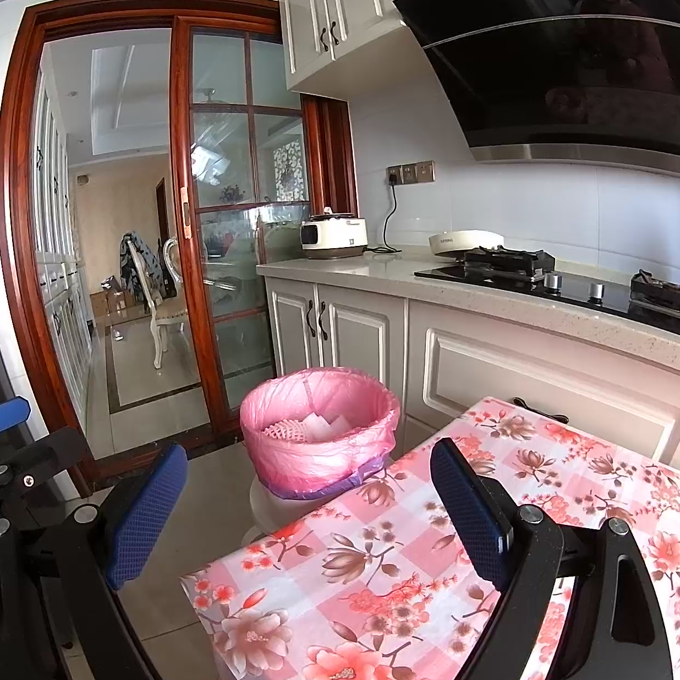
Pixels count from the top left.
Q: The pink bag less wide than 10 centimeters?
A: no
Q: Work out which of the pink bag and the pink floral cloth is closer to the camera.
A: The pink floral cloth is nearer.
